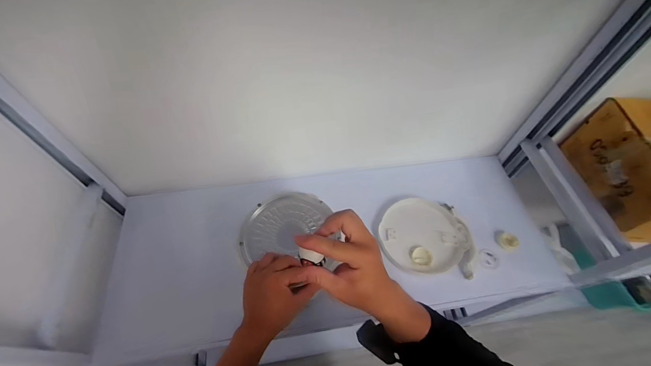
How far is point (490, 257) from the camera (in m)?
0.724
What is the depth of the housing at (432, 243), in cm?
76.1
